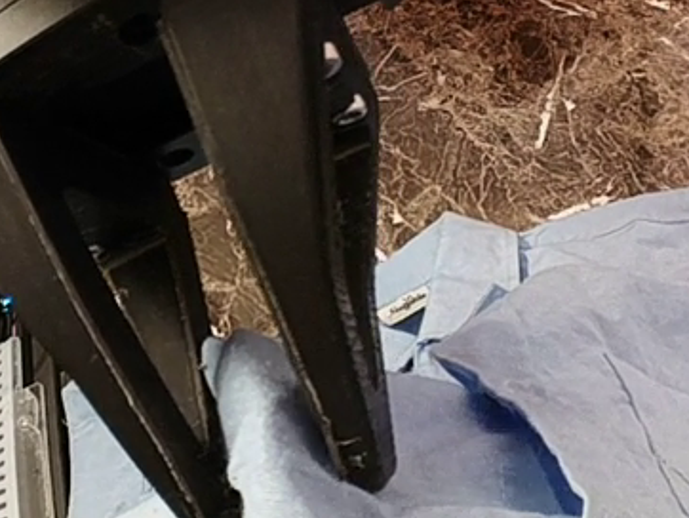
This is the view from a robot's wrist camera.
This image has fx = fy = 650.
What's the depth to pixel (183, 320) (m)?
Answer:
approx. 0.119 m
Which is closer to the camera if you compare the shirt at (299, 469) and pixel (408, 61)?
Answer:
the shirt at (299, 469)
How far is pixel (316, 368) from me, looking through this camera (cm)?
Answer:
approx. 8.7 cm
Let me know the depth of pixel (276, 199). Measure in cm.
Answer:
approx. 8.1 cm
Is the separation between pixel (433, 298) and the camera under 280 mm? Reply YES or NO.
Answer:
NO
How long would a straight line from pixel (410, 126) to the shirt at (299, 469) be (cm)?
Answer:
approx. 38.2 cm
